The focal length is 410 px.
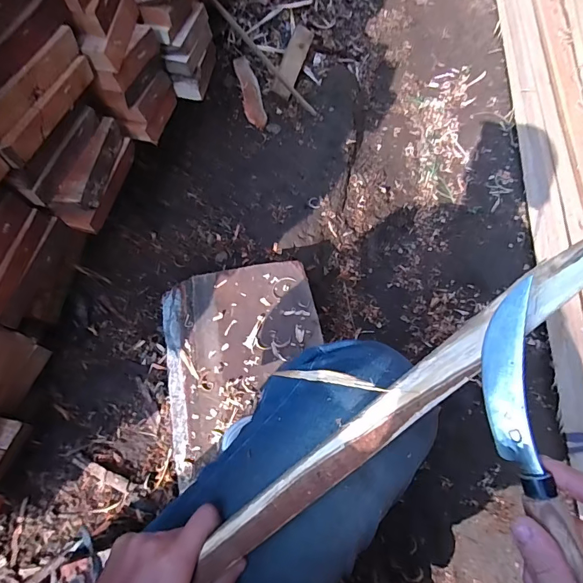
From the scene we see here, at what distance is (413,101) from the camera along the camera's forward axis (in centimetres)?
126.7

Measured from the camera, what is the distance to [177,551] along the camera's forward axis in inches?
11.57

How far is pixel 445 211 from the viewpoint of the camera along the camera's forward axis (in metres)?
1.101

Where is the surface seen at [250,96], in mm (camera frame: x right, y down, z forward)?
(-116, -550, 1148)

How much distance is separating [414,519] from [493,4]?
1.446m

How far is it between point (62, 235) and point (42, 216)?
0.287ft

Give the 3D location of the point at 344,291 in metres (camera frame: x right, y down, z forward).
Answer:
(0.135, -0.001, 1.041)

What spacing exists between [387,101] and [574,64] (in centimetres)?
49.2

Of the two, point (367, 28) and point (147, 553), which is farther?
point (367, 28)

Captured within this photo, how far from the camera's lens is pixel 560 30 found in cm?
99.3

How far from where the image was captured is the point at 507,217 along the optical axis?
3.325 feet

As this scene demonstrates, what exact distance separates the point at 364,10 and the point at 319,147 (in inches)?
26.32

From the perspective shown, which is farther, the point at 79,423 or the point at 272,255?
the point at 272,255

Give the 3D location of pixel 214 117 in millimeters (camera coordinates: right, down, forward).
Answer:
(-210, -474, 1113)

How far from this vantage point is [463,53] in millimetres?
1274

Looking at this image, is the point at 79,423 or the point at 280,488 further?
the point at 79,423

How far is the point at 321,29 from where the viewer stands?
128.1 centimetres

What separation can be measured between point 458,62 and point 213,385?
122.2 cm

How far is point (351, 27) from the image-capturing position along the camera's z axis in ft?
4.395

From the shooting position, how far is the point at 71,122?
0.656m

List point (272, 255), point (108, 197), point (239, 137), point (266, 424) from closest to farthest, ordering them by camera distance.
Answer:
1. point (266, 424)
2. point (108, 197)
3. point (272, 255)
4. point (239, 137)

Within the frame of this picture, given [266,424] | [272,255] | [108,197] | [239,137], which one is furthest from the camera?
[239,137]

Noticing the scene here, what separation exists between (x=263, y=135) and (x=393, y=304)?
0.576m
